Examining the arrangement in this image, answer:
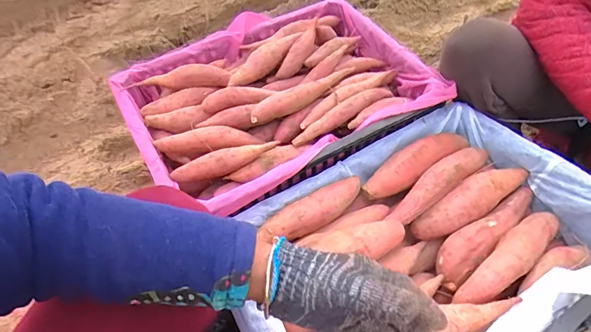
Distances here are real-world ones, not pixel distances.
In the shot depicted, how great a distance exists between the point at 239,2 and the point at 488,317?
1.488 m

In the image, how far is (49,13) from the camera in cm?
125.8

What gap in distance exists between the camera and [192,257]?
0.997 feet

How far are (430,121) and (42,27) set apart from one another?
1.277 m

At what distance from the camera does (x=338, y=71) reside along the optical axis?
2.412 ft

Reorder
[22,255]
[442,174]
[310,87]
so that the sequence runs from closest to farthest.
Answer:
[22,255] < [442,174] < [310,87]

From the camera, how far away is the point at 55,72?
1.198 metres

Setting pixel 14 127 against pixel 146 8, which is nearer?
pixel 14 127

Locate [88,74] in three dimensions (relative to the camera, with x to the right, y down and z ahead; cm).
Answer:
(-61.9, -27.3, 117.1)

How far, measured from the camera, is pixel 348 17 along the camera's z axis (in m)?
0.873

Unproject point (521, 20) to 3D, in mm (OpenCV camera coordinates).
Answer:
(379, -244, 657)

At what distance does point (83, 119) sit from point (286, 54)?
0.694 metres

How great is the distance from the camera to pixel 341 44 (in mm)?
745

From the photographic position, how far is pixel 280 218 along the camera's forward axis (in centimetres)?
55.0

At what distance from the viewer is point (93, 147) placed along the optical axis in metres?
1.086

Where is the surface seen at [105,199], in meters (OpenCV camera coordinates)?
(-0.153, 0.027, 0.315)

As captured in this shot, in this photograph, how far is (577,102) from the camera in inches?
22.73

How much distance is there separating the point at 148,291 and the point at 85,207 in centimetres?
8.1

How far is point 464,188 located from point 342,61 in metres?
0.325

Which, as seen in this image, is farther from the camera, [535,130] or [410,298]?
[535,130]

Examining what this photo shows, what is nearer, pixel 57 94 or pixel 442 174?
pixel 442 174

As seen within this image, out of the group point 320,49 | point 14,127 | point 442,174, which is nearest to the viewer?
point 442,174

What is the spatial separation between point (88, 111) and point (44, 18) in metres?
0.410
